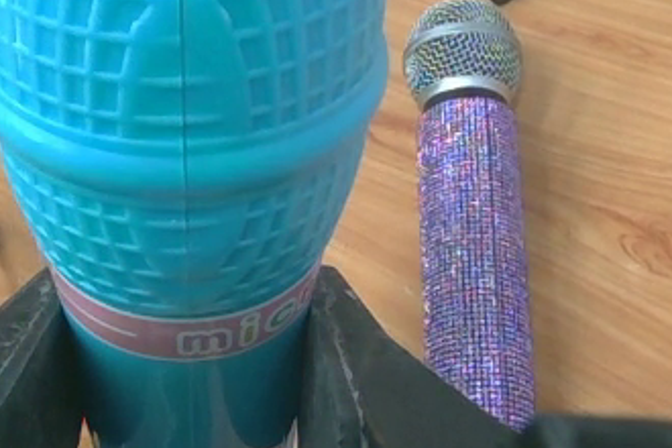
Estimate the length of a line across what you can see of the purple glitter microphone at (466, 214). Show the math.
Actual span ≈ 3.8 cm
Endpoints: (420, 216), (522, 212)
Span in the image = √((522 − 420)² + (216 − 212)²) = 102 px
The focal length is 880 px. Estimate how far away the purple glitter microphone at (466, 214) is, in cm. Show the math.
Distance = focal length × actual span / span in the image = 880 × 3.8 / 102 = 32.8 cm
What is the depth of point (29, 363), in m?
0.103
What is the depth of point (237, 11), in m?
0.073
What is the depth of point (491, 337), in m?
0.309
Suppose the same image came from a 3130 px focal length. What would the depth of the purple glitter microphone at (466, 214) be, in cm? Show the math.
Distance = focal length × actual span / span in the image = 3130 × 3.8 / 102 = 116.6 cm
